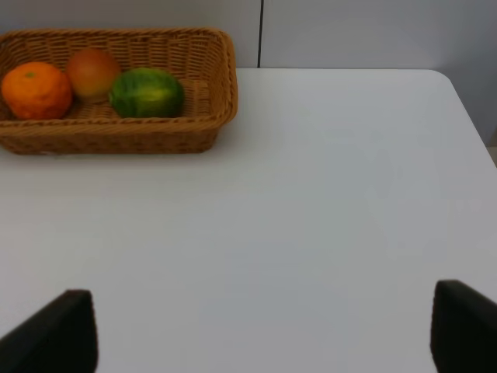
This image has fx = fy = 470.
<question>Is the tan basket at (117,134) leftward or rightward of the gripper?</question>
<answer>left</answer>
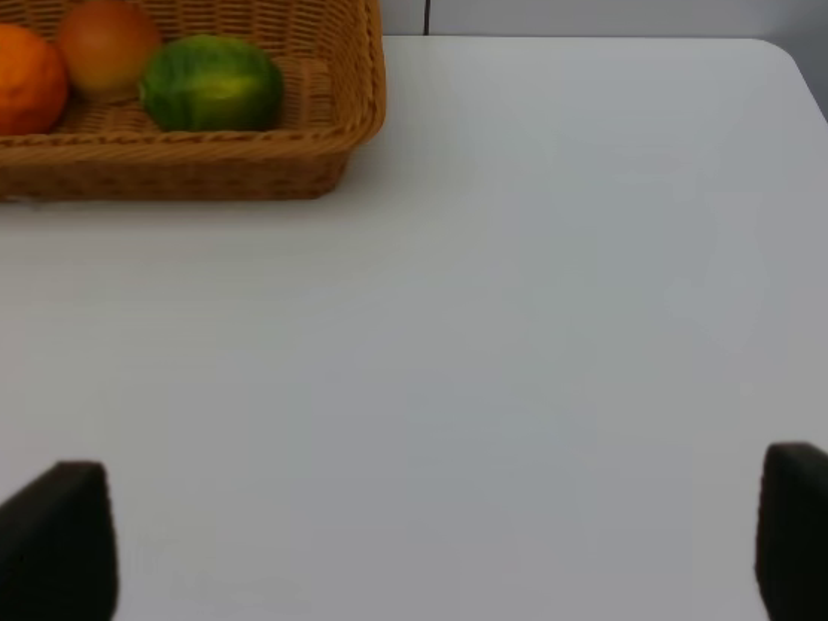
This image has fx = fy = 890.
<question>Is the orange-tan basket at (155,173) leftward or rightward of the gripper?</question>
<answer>left</answer>
